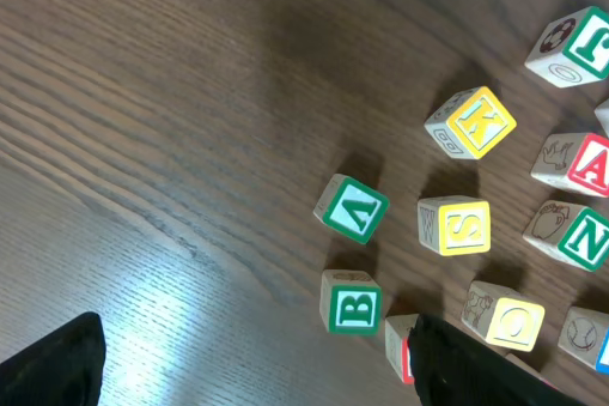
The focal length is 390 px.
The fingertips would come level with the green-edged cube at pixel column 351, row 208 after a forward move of 126 millimeters.
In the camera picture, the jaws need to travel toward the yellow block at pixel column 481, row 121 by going up.
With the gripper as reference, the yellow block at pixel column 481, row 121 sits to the right.
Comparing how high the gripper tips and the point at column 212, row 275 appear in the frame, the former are lower.
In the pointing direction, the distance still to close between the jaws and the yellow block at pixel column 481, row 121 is 143 millimeters.
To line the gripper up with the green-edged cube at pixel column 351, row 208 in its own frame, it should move 56 millimeters right and 31 millimeters down.
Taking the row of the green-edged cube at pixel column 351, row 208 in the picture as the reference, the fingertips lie below it.
